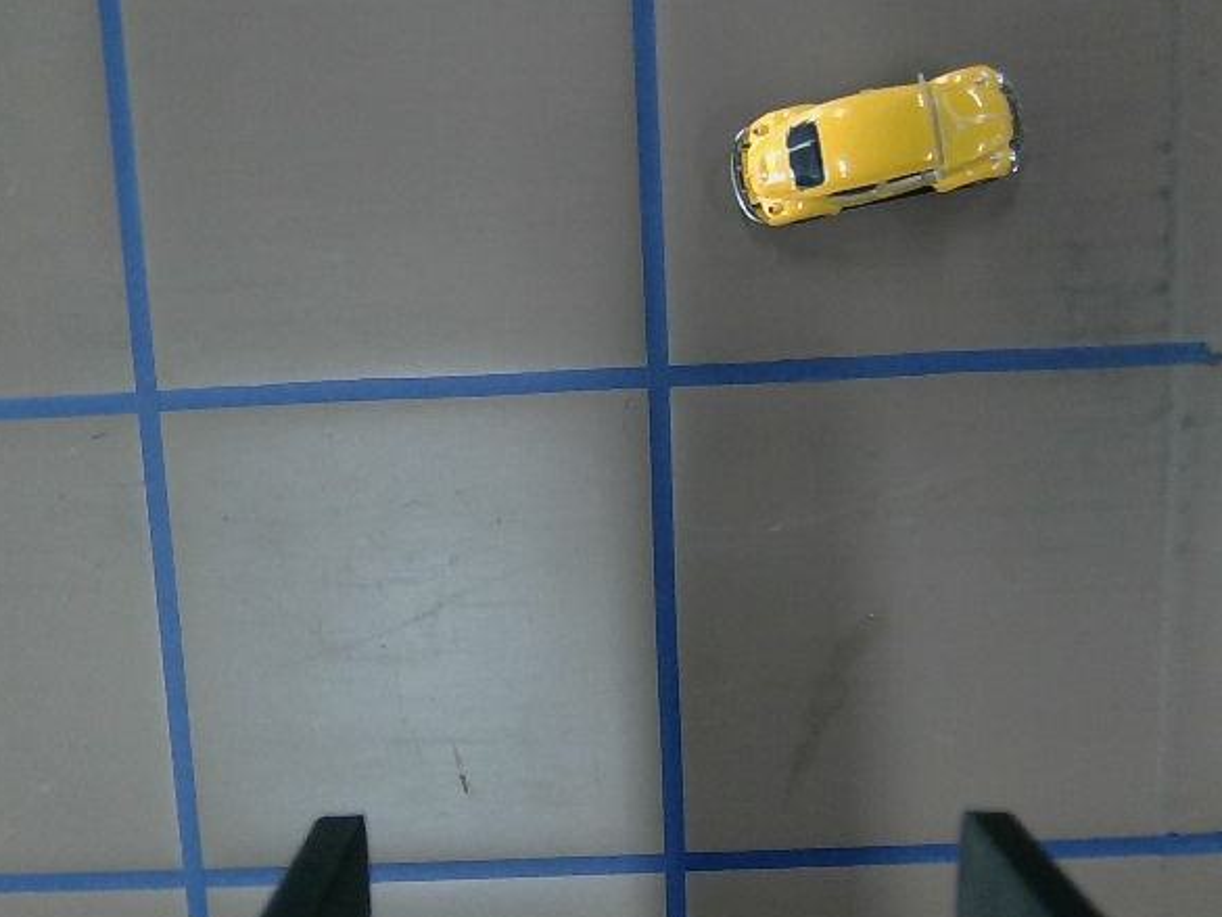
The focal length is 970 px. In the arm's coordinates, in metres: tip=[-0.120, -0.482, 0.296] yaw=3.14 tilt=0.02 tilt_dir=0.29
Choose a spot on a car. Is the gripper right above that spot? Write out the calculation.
Car: at (945, 134)
Going straight down, the gripper lands at: (634, 533)
Offset right in the image ≈ 0.130 m
Offset up in the image ≈ 0.174 m
Image right, in the arm's axes = (cos(yaw), sin(yaw)) = (cos(3.14), sin(3.14)) = (-1.000, 0.002)
Image up, in the arm's axes = (-sin(yaw), cos(yaw)) = (-0.002, -1.000)
Move = offset right × image right + offset up × image up = 0.130 × (-1.000, 0.002) + 0.174 × (-0.002, -1.000) = (-0.130, -0.174) m
Target = tip + move = (-0.120, -0.482) + (-0.130, -0.174) = (-0.250, -0.656) m
Distance to move = √((-0.130)² + (-0.174)²) = 0.217 m
Lined up (within 0.02 m)? 0.217 ≥ 0.02, so no
